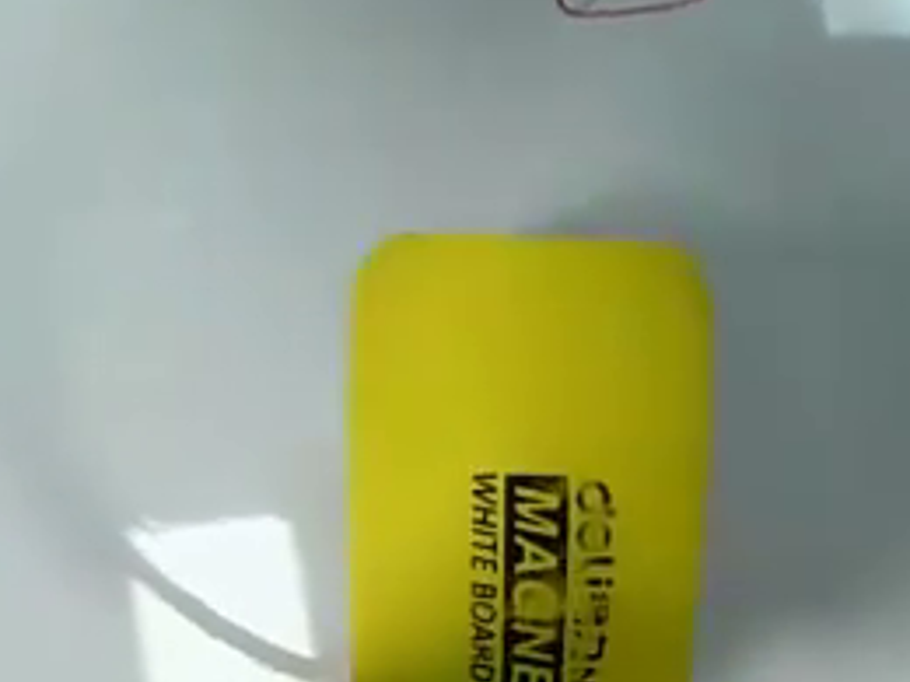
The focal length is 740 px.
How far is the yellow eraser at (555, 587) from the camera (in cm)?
9.2
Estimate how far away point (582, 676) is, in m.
0.088
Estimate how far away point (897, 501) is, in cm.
16.0
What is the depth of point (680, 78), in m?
0.164
